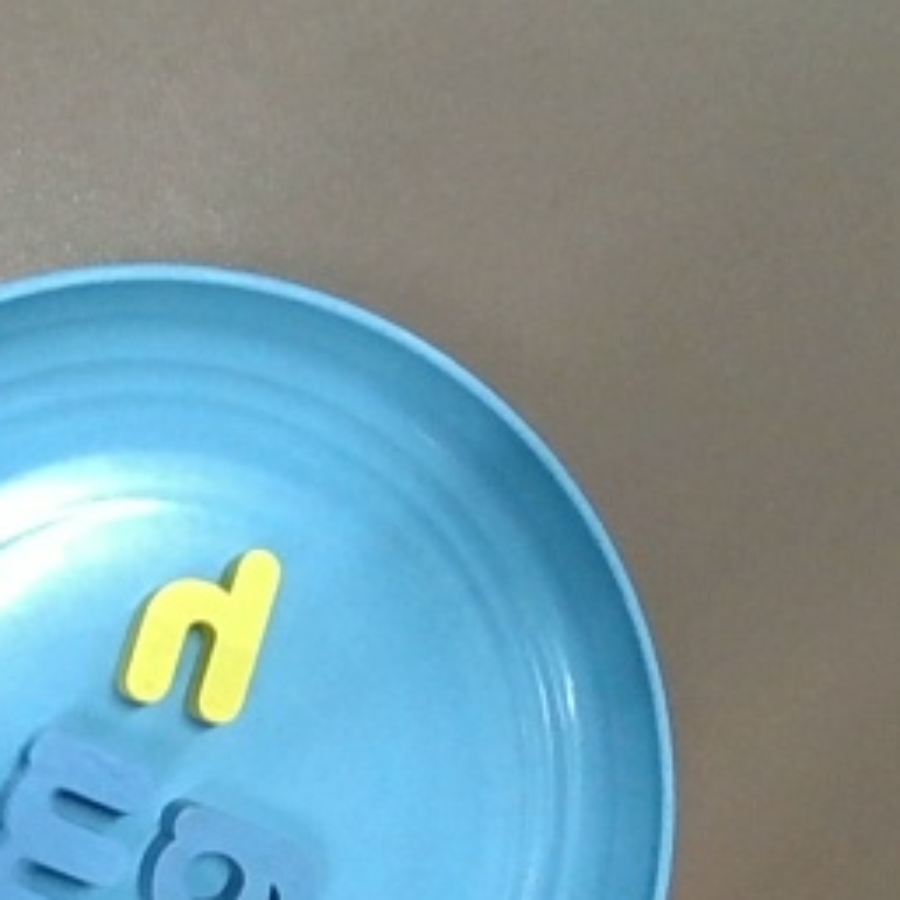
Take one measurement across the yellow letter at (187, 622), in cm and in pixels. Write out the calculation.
Real span ~ 2.4 cm
Edges: (140, 608), (265, 645)
Span in pixels = sqrt((265 - 140)**2 + (645 - 608)**2) = 130 px
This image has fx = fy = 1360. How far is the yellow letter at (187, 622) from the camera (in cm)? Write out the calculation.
Distance = focal length * real span / span in pixels = 1360 * 2.4 / 130 = 25.1 cm
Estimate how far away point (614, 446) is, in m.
0.29
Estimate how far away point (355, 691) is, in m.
0.27
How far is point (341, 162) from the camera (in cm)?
27.5
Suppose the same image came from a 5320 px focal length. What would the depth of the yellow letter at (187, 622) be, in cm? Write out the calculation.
Distance = focal length * real span / span in pixels = 5320 * 2.4 / 130 = 98.2 cm
